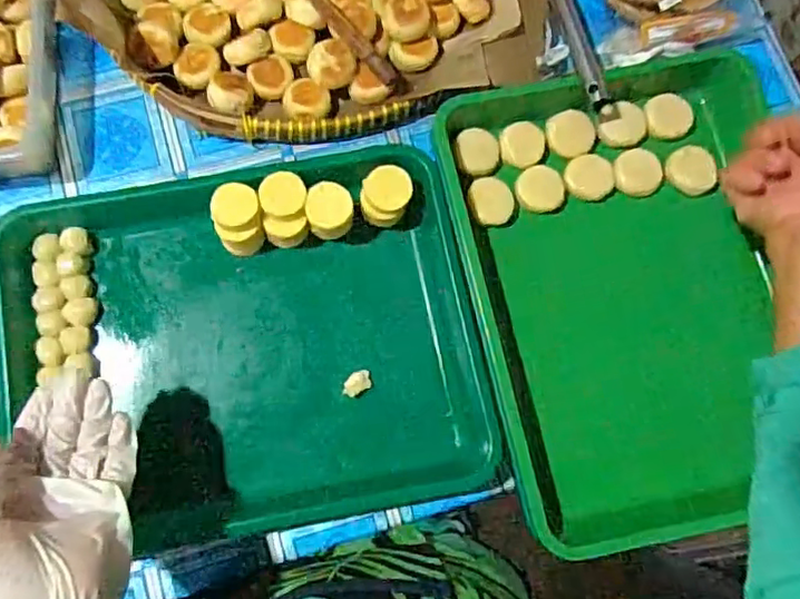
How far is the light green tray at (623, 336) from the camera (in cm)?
51.8
